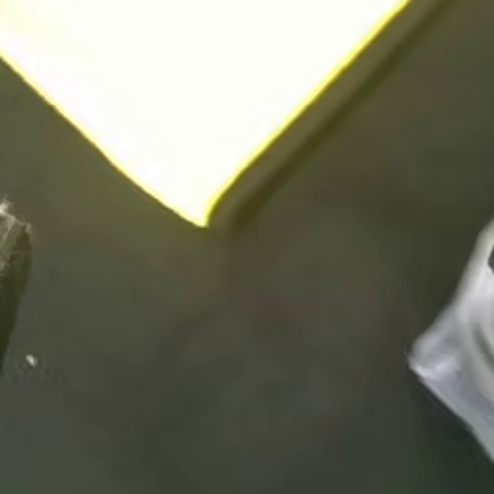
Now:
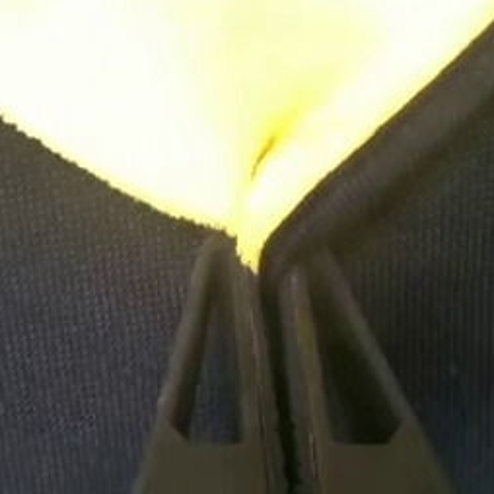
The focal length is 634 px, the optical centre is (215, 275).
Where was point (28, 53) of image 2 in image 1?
[61, 64]
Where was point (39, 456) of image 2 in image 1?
[32, 300]
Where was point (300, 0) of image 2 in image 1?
[211, 53]
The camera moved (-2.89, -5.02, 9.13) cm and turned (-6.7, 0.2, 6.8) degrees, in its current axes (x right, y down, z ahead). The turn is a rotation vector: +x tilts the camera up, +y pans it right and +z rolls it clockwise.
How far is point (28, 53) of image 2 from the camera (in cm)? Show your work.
Match in image 1: (61, 64)
Lens distortion: small
Corrected for the turn = (61, 64) rotated by (6.7, -0.2, -6.8) degrees = (22, -1)
Parallax in y = -1 - 53 = -54 px
Pixels from centre = -1 - 275 = -276 px
Depth = (focal length · move down - pixels from centre · move ahead) / parallax = (634 · (-5.02) - (-276) · 9.13) / (-54) = (-3182.68 - (-2519.88)) / (-54) = -662.8 / (-54) = 12.3 cm
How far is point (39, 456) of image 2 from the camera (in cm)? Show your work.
Match in image 1: (32, 300)
Lens distortion: small
Corrected for the turn = (32, 300) rotated by (6.7, -0.2, -6.8) degrees = (29, 248)
Parallax in y = 248 - 456 = -208 px
Pixels from centre = 248 - 275 = -27 px
Depth = (focal length · move down - pixels from centre · move ahead) / parallax = (634 · (-5.02) - (-27) · 9.13) / (-208) = (-3182.68 - (-246.51)) / (-208) = -2936.17 / (-208) = 14.1 cm
